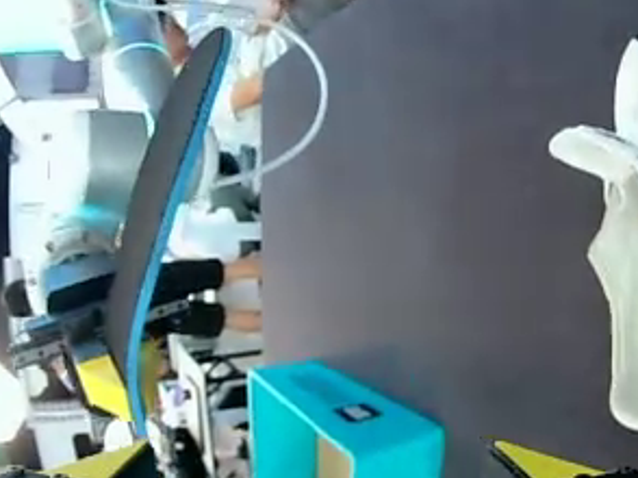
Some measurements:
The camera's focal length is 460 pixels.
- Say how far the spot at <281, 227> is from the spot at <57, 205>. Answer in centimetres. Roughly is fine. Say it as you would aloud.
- sixty-four centimetres
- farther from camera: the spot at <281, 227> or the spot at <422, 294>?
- the spot at <281, 227>
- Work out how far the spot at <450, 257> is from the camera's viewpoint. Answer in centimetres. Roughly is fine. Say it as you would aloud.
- fifty-four centimetres
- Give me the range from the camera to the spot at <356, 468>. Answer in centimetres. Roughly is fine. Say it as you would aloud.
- forty-seven centimetres
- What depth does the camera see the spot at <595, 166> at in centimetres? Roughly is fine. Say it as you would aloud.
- twenty-four centimetres
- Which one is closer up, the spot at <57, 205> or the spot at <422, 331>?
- the spot at <57, 205>
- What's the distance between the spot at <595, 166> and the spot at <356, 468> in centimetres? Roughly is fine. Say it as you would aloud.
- forty centimetres
